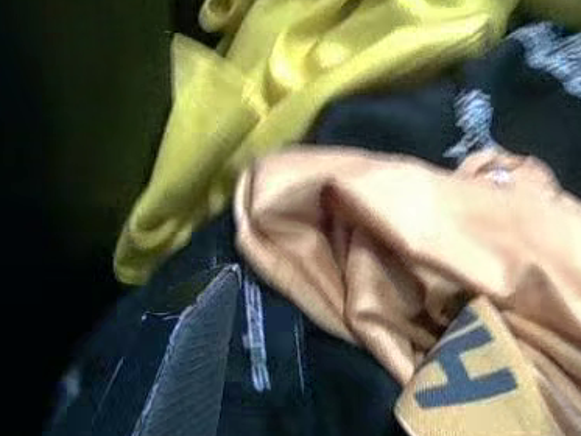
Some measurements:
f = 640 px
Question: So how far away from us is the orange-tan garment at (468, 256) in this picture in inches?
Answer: 5.9

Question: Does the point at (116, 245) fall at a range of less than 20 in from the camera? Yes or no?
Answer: Yes.

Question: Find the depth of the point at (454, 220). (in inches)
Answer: 6.2

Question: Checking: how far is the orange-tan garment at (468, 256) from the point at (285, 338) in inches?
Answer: 1.9

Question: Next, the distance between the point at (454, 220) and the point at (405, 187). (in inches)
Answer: 0.6

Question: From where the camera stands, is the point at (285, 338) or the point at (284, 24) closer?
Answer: point at (285, 338)

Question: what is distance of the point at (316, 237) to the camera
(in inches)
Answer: 6.1

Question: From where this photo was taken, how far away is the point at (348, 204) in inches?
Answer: 5.9

